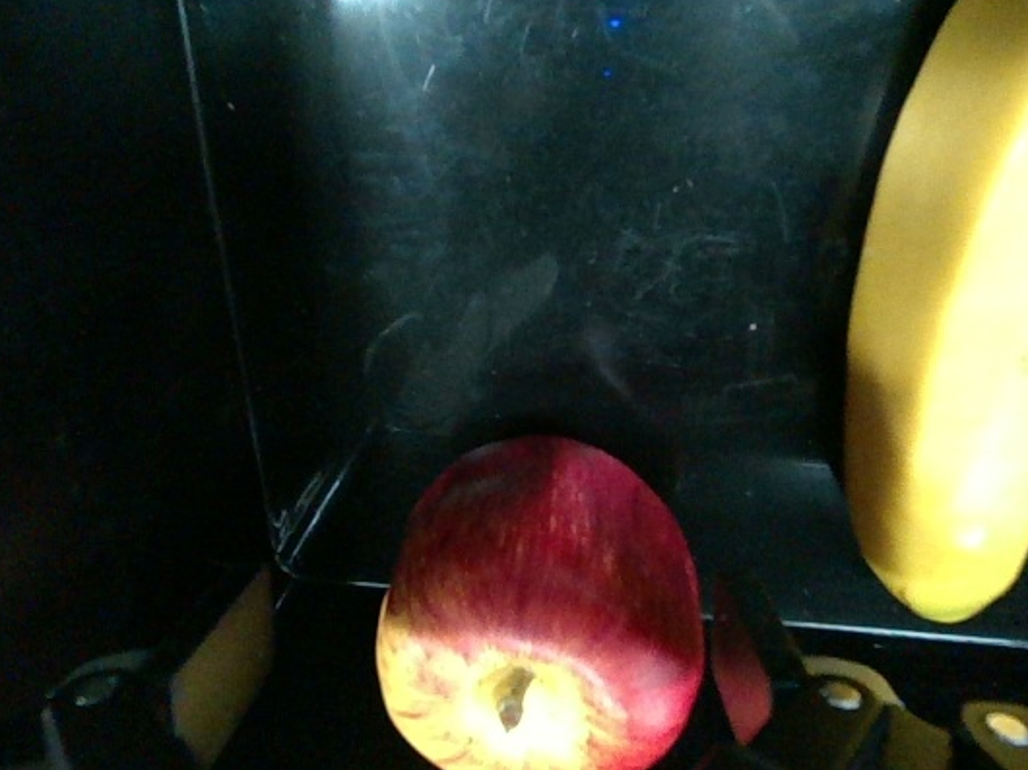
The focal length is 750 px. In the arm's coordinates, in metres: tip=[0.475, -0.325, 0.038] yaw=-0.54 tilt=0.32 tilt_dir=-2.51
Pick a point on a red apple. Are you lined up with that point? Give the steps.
Red apple: pixel (538, 617)
Where the gripper would land: (492, 608)
Gap right in the picture: about 0.013 m
Gap up in the picture: about 0.019 m
Picture right, in the arm's axes = (cos(yaw), sin(yaw)) = (cos(-0.54), sin(-0.54)) = (0.858, -0.514)
Picture up, in the arm's axes = (-sin(yaw), cos(yaw)) = (0.514, 0.858)
Move = gap right * picture right + gap up * picture up = 0.013 * (0.858, -0.514) + 0.019 * (0.514, 0.858) = (0.021, 0.010) m
Target = tip + move = (0.475, -0.325) + (0.021, 0.010) = (0.496, -0.315) m
Distance to move = sqrt(0.021^2 + 0.010^2) = 0.023 m
Lined up (within 0.02 m)? 0.023 >= 0.02, so no
